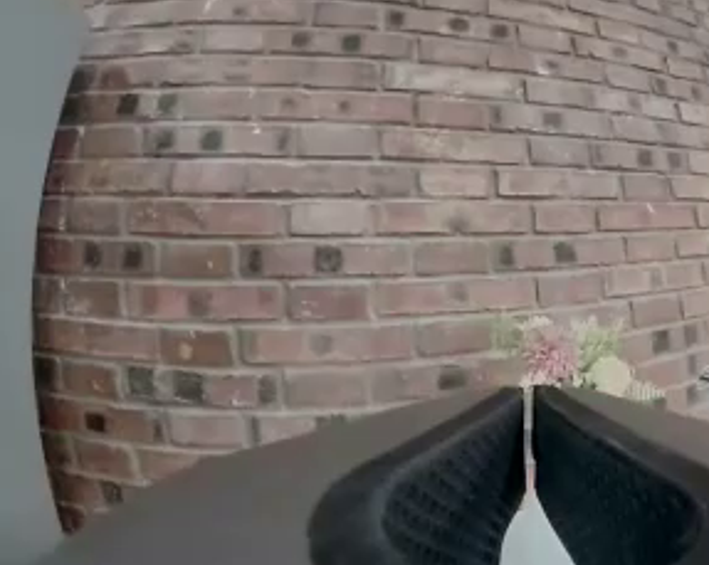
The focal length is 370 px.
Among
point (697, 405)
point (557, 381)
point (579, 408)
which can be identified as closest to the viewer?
point (579, 408)

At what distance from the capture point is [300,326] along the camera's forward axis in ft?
1.92

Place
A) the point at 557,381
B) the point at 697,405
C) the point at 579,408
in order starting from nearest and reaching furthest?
the point at 579,408 < the point at 557,381 < the point at 697,405

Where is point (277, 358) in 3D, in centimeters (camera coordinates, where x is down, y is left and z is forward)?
(10.9, 11.1, 58.6)

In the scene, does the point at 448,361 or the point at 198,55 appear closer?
the point at 448,361

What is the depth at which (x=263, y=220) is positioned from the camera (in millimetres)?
592

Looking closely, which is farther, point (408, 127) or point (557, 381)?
point (408, 127)

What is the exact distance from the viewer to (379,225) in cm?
57.6

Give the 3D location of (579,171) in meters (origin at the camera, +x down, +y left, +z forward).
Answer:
(-0.191, -0.381, 0.551)

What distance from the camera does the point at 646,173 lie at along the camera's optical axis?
0.54 metres

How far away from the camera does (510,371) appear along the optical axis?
1.816ft

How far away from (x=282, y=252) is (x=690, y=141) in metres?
0.83

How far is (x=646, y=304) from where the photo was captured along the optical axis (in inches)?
21.08

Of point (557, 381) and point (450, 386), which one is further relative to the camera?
point (450, 386)

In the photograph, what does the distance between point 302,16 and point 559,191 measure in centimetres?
55.9

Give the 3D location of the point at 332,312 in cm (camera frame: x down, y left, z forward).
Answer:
(4.3, 3.2, 58.0)

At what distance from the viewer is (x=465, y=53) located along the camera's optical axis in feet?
1.88

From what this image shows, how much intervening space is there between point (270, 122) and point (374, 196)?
207 millimetres

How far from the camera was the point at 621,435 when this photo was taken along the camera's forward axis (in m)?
0.06

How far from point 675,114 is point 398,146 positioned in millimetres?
613

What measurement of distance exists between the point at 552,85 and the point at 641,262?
38.6 centimetres

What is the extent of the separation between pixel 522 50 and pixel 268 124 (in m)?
0.48

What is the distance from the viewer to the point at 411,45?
1.914ft
